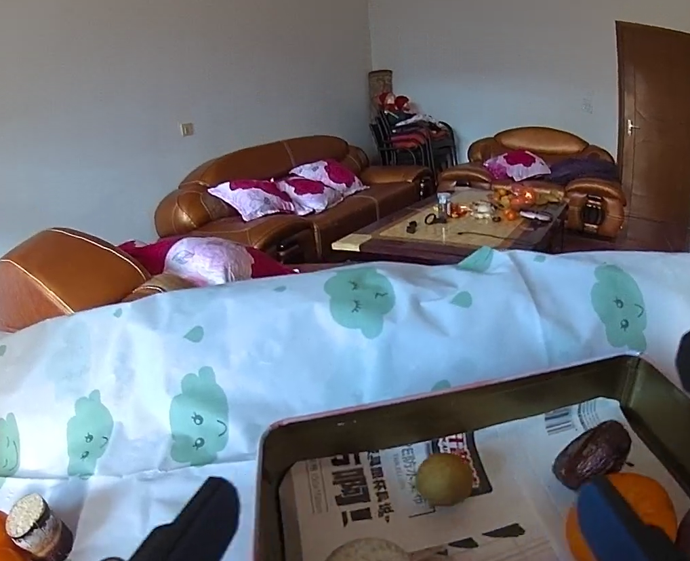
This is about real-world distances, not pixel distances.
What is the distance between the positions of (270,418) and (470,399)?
11.8 cm

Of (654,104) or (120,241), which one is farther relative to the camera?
(654,104)

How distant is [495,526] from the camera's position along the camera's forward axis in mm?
148

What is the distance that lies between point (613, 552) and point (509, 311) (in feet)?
0.613

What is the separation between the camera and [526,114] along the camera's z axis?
12.094ft

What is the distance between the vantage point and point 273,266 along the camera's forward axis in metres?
1.515

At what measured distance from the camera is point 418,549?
14.6 centimetres

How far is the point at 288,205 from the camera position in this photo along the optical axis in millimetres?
2412

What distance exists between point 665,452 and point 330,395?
0.196m

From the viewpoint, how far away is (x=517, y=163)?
3.187 meters

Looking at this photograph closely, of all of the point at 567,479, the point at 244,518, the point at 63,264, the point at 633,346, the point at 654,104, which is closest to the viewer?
the point at 567,479

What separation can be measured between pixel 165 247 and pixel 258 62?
2.364m

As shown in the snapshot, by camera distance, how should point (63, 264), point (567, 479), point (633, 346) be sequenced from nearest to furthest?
point (567, 479)
point (633, 346)
point (63, 264)

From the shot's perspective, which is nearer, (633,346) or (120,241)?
(633,346)

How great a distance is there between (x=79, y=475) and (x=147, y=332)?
0.109 meters

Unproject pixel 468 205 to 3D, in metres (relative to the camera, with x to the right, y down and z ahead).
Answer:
(0.599, -0.388, 1.996)

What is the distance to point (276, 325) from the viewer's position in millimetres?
255

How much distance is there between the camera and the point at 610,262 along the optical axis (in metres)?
0.257

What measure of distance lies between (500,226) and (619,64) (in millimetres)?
3072

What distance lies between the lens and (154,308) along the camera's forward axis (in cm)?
28.1

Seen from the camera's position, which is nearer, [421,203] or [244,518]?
[244,518]

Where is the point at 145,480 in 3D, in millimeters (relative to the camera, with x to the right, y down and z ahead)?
(-121, 108, 201)

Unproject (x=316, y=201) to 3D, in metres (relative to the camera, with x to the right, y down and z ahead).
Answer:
(-0.185, -0.508, 2.616)
